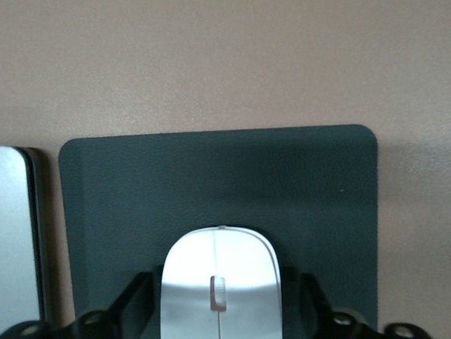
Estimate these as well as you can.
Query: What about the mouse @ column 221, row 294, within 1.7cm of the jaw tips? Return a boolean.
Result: false
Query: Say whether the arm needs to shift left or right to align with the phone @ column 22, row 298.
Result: left
